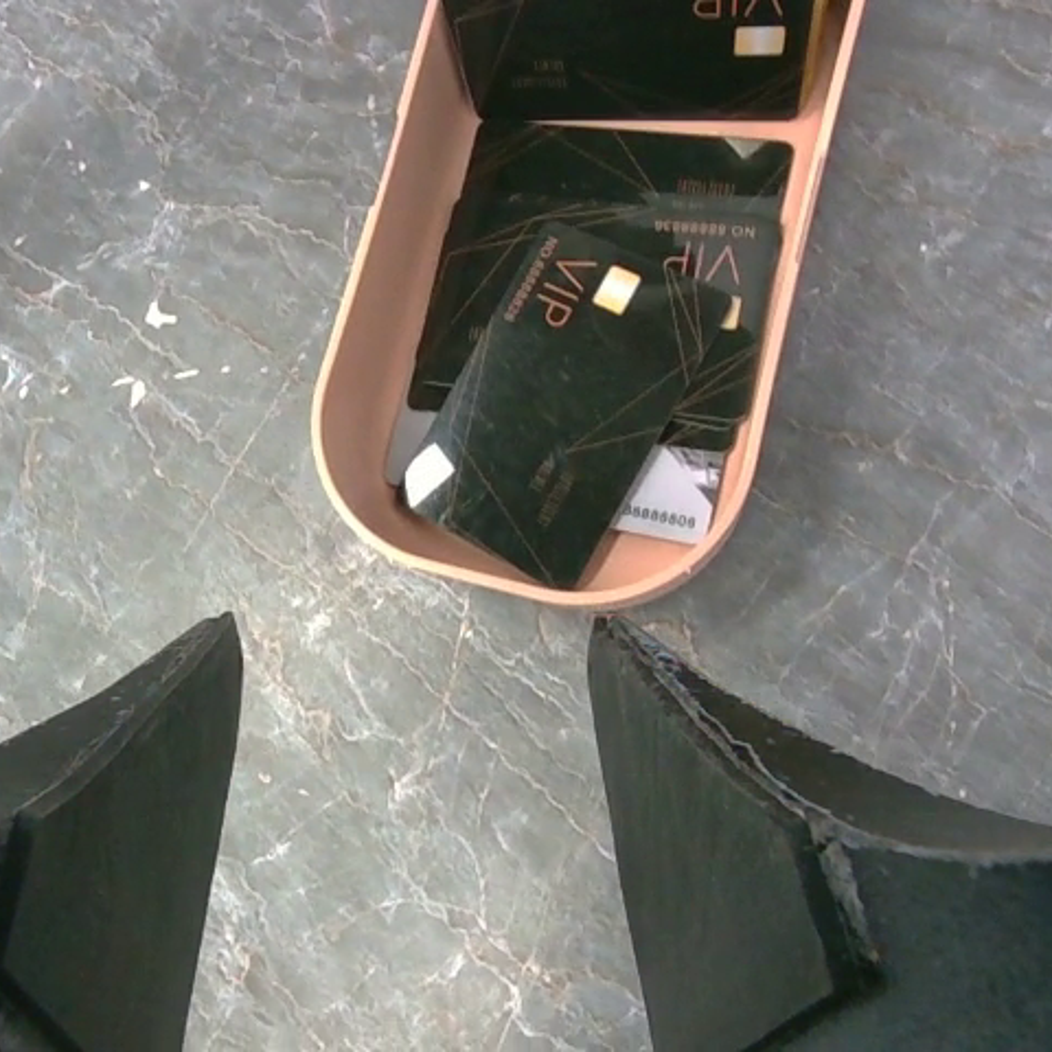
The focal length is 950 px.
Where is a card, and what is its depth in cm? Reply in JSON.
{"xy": [603, 323], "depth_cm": 24.2}
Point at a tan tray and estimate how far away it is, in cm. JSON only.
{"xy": [404, 235], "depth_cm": 24.3}
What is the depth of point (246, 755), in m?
0.262
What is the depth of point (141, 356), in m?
0.294
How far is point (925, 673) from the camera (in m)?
0.219
